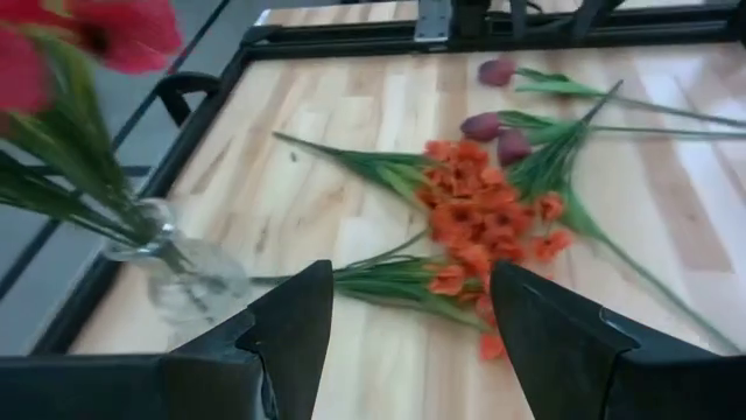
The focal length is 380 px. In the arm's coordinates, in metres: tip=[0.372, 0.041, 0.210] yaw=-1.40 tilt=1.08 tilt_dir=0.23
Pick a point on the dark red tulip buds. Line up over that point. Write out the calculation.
Dark red tulip buds: pixel (495, 123)
Spot straight below the gripper: below the picture
Offset right in the picture ≈ 0.107 m
Offset up in the picture ≈ 0.309 m
Picture right, in the arm's axes = (cos(yaw), sin(yaw)) = (cos(-1.40), sin(-1.40)) = (0.170, -0.985)
Picture up, in the arm's axes = (-sin(yaw), cos(yaw)) = (0.985, 0.170)
Move = offset right * picture right + offset up * picture up = 0.107 * (0.170, -0.985) + 0.309 * (0.985, 0.170) = (0.323, -0.053) m
New position = tip + move = (0.372, 0.041) + (0.323, -0.053) = (0.695, -0.012) m
Length of the move = sqrt(0.323^2 + (-0.053)^2) = 0.327 m
Lined up before moving (within 0.02 m)? 0.327 >= 0.02, so no
